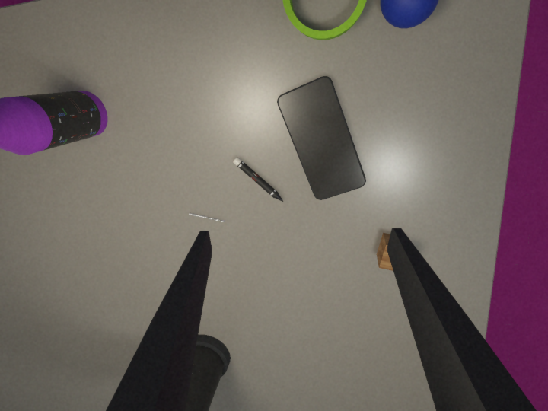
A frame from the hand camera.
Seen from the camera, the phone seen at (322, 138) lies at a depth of 43 cm.
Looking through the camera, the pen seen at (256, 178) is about 47 cm away.
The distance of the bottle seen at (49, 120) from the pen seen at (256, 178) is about 25 cm.
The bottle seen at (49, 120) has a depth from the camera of 39 cm.
